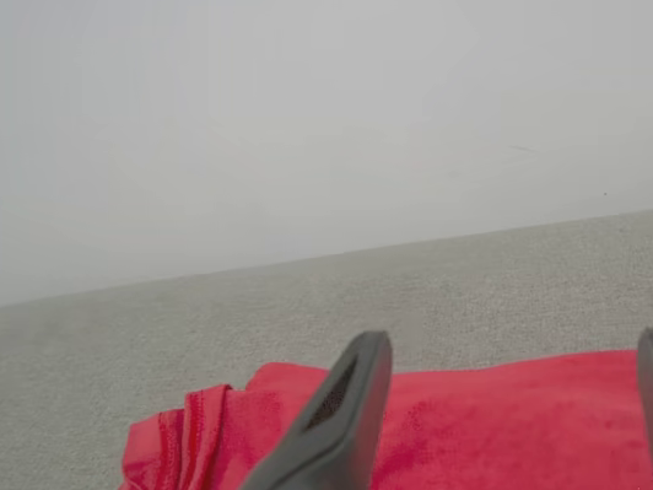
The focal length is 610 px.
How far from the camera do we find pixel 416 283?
405mm

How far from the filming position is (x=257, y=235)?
726 mm

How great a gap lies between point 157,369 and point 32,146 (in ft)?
1.388

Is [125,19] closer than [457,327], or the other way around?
[457,327]

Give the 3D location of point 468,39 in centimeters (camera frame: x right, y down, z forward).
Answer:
(13.5, -20.1, 57.4)

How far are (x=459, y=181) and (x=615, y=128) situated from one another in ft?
0.573

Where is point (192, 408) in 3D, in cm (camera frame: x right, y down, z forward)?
(-5.3, 6.7, 27.1)

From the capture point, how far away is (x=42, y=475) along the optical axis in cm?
35.0

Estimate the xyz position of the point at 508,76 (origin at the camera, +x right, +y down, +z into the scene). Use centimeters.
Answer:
(17.8, -16.9, 58.0)

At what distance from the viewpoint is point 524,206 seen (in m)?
0.636

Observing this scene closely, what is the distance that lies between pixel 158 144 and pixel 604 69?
468 mm

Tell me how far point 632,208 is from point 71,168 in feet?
1.994

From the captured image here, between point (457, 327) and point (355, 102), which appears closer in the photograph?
point (457, 327)

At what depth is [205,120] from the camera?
677 mm

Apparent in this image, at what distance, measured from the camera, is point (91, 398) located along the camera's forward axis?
401mm

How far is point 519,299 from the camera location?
0.348 metres

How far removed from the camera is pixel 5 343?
1.752ft

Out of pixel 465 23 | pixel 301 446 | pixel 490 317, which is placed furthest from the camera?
pixel 465 23

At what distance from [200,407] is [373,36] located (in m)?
0.433

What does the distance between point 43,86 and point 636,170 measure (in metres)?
0.615

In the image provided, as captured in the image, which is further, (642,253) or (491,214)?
(491,214)

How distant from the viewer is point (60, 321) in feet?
1.774

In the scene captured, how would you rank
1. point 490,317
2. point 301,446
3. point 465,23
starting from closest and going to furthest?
point 301,446 → point 490,317 → point 465,23
